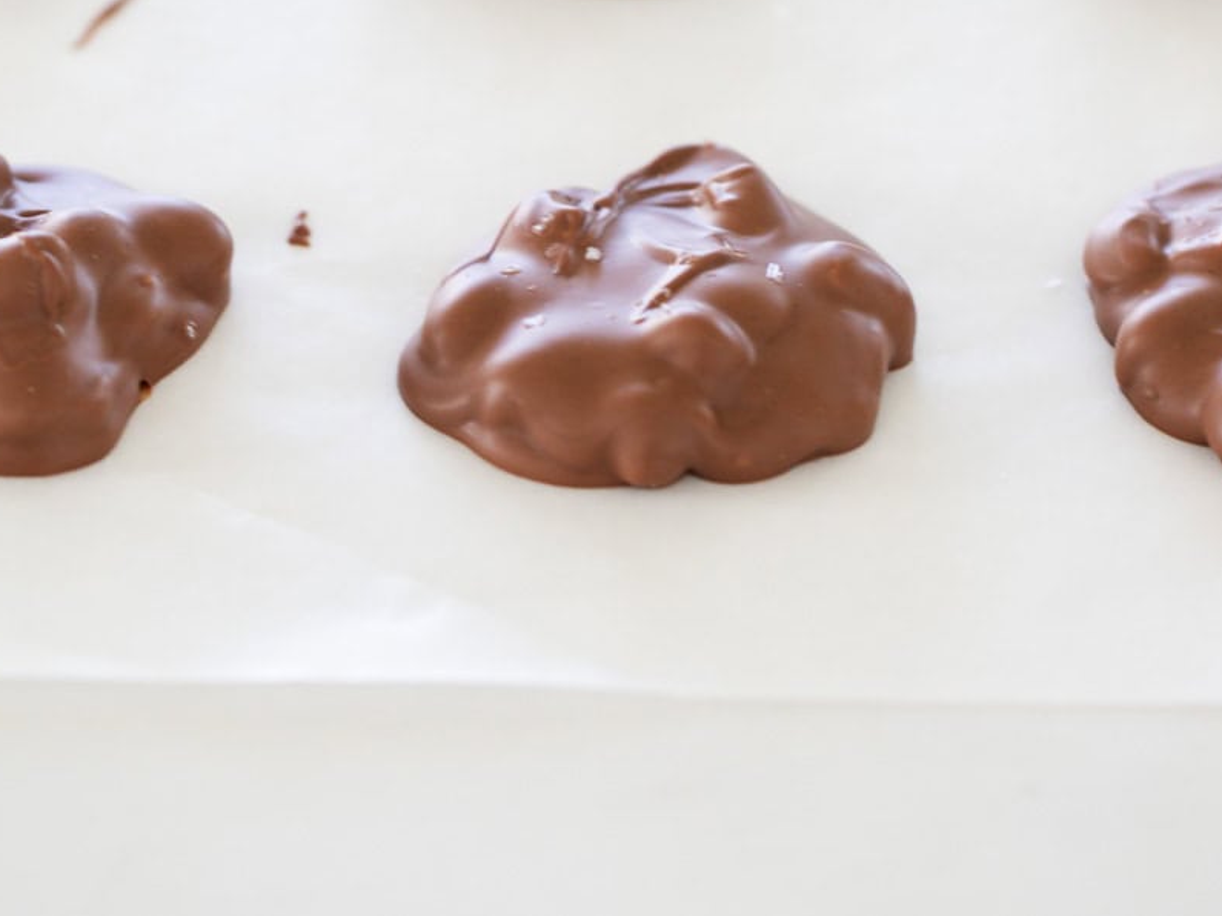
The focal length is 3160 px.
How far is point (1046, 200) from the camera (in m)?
0.342
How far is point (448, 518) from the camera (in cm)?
30.2
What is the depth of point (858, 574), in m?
0.298
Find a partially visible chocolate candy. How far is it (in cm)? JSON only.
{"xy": [661, 334], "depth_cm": 30.3}
